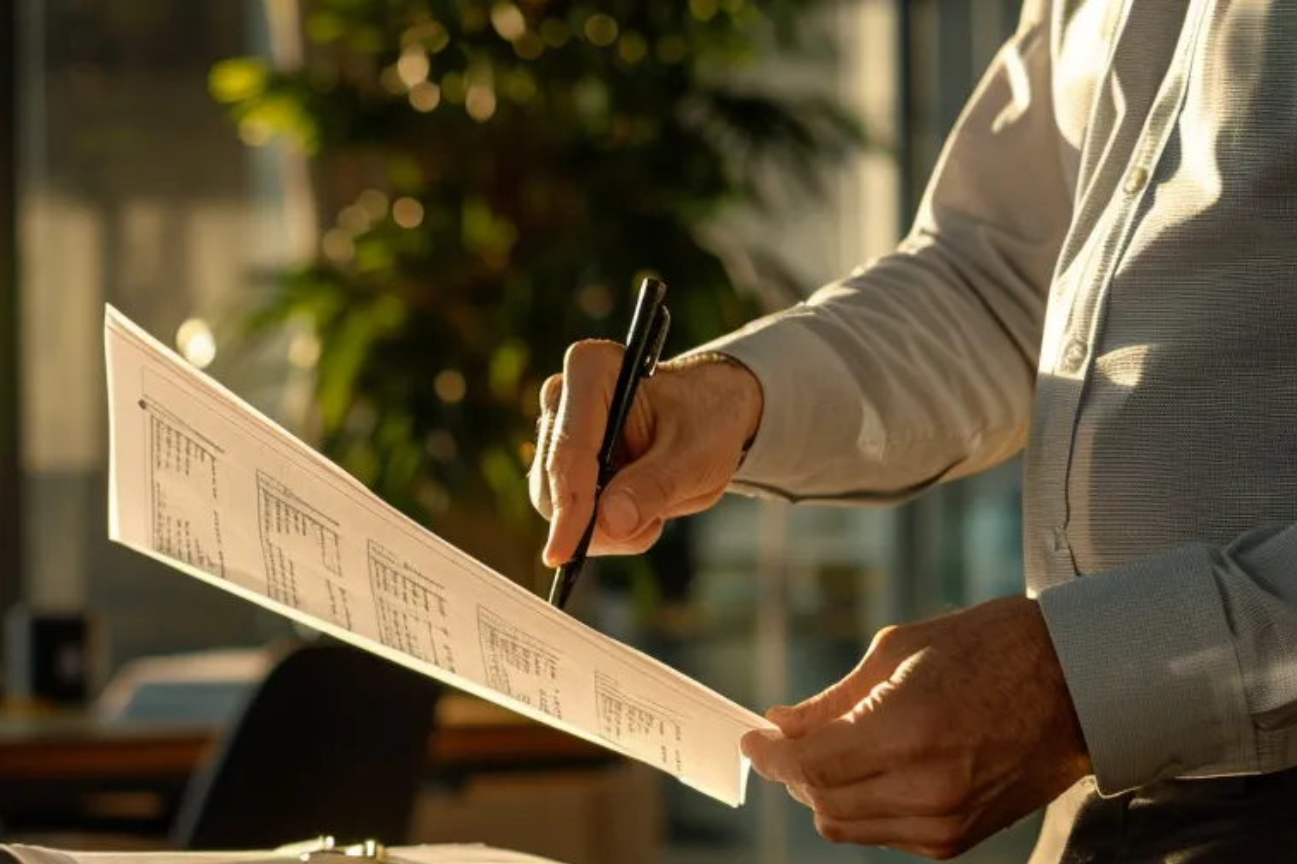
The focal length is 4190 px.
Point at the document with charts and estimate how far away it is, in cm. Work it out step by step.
Position in the image: (380, 574)
Edges: (110, 419), (744, 777)
Span in pixels = sqrt((744 - 110)^2 + (777 - 419)^2) = 728 px
Actual span ≈ 29.1 cm
Distance from the camera = focal length * actual span / span in pixels = 4190 * 29.1 / 728 = 167.5 cm
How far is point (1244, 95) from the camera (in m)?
1.819
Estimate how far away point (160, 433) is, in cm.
166.3
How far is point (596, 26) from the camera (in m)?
4.886
